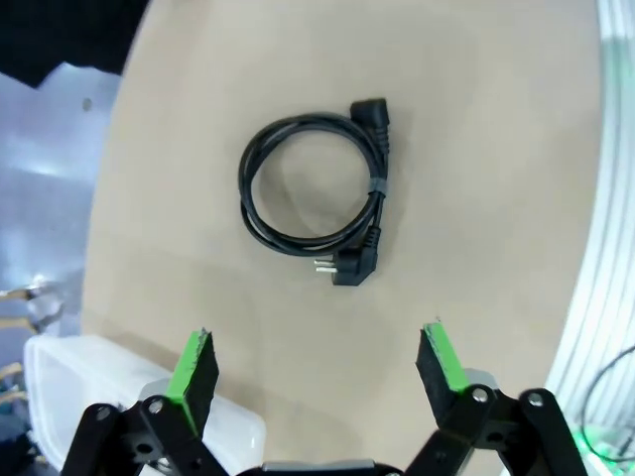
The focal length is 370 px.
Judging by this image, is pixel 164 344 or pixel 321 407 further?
pixel 164 344

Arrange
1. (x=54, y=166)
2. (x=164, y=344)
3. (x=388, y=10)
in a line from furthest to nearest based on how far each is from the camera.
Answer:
(x=54, y=166)
(x=164, y=344)
(x=388, y=10)

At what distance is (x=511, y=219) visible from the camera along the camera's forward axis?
31.9 centimetres

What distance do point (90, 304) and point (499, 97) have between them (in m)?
0.580

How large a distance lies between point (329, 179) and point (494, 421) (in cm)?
30.1

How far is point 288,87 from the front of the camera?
37.4 cm

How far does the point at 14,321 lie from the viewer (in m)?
1.569

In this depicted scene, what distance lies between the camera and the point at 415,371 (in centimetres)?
34.3

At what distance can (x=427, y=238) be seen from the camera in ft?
1.114

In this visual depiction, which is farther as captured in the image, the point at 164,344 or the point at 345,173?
the point at 164,344

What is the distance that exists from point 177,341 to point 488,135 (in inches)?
16.38

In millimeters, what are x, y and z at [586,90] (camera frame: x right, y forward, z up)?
(286, 292, 159)

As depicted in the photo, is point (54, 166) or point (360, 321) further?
point (54, 166)

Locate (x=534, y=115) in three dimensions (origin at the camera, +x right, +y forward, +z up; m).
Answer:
(0.219, 0.310, 0.124)

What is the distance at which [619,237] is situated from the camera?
404 millimetres

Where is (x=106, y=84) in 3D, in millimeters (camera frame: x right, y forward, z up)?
(-1086, 1551, 796)

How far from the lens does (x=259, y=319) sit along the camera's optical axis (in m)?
0.384

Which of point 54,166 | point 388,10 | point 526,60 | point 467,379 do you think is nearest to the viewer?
point 467,379

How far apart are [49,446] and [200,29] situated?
0.616 m

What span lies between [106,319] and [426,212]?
436 millimetres

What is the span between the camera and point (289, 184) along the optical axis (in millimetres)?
373

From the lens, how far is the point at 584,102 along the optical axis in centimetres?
29.4

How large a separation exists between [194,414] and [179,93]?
1.343ft
